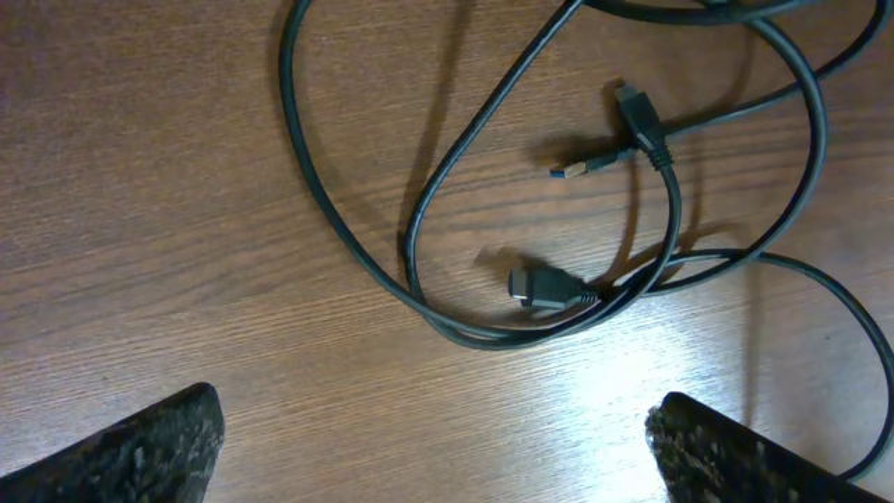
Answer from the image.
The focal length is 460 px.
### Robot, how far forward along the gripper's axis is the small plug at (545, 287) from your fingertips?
Estimated 0.121 metres.

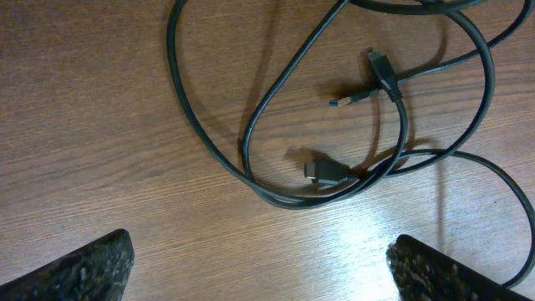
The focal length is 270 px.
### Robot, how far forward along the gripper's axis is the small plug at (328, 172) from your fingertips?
Estimated 0.122 metres.

